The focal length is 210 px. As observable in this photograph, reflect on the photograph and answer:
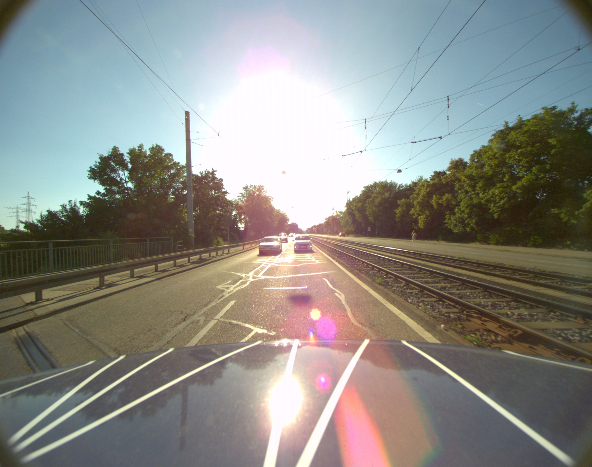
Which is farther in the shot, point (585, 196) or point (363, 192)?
point (363, 192)

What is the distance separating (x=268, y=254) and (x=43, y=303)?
12988mm

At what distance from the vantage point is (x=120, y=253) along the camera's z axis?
12.0 m

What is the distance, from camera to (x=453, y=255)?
1615cm

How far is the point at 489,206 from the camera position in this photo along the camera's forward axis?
20.8 m

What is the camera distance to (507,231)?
20396 mm

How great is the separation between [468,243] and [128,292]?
33790mm

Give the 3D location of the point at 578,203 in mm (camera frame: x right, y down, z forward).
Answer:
(21083, -2391, 15574)

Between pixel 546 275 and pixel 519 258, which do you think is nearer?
pixel 546 275

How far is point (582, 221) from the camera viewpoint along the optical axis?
45.5ft

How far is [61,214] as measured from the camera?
14514 mm

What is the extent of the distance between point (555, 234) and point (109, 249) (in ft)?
104

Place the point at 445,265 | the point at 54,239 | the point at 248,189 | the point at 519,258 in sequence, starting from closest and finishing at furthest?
the point at 445,265 < the point at 54,239 < the point at 519,258 < the point at 248,189

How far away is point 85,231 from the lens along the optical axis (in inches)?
559

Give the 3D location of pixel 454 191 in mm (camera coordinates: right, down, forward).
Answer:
(24493, -6886, 32348)

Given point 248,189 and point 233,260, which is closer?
point 233,260

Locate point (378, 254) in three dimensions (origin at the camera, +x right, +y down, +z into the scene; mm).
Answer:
(6311, 1472, 16133)

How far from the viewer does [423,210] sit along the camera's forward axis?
119 ft

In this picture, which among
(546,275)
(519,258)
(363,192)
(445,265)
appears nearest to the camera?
(546,275)

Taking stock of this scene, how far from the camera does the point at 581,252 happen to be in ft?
48.5

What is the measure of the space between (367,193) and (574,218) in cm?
5707

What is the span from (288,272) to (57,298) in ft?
23.1

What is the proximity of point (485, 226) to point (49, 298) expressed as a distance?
1274 inches
